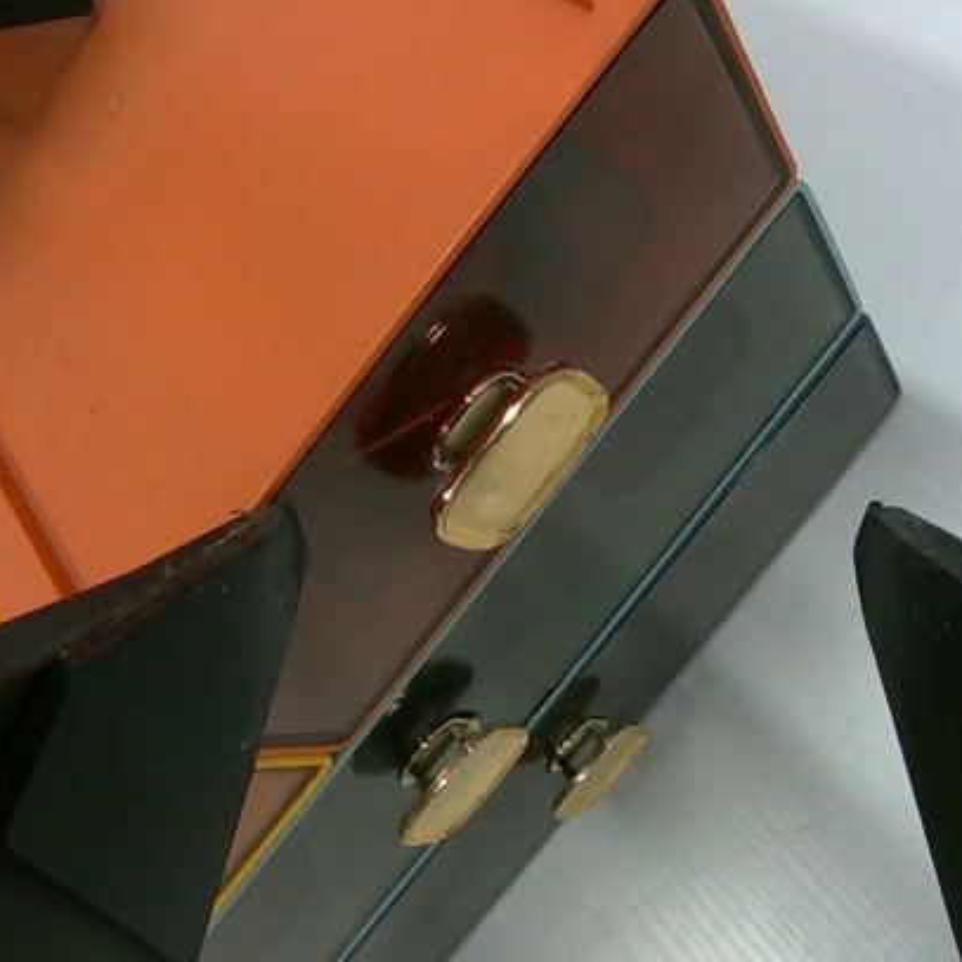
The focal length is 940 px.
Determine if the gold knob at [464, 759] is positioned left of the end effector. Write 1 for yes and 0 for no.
1

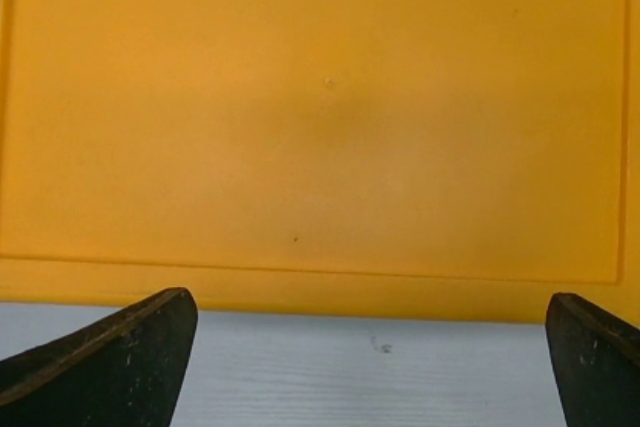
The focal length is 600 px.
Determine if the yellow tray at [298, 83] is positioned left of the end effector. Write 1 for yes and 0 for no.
1

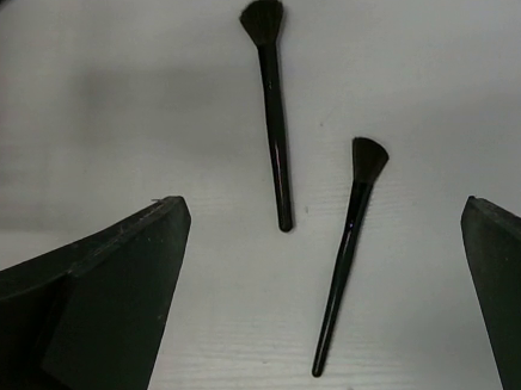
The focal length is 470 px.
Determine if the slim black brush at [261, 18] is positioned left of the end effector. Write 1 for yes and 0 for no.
1

